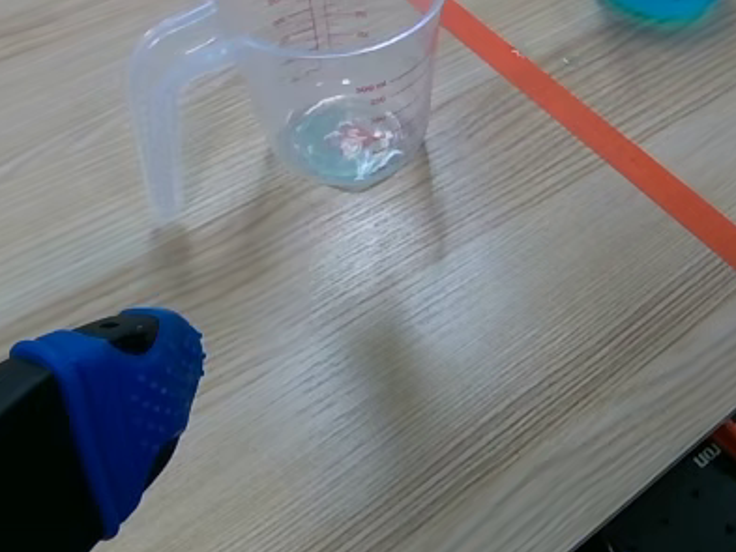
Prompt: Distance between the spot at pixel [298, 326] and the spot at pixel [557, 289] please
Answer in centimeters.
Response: approx. 11.0 centimeters

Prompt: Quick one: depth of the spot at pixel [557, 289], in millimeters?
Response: approx. 308 millimeters

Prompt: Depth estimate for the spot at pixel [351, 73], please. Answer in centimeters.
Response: approx. 27.7 centimeters

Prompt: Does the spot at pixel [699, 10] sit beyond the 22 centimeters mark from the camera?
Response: yep

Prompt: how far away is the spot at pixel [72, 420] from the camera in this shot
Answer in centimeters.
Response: approx. 8.6 centimeters

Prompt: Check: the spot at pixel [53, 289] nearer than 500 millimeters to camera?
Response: yep

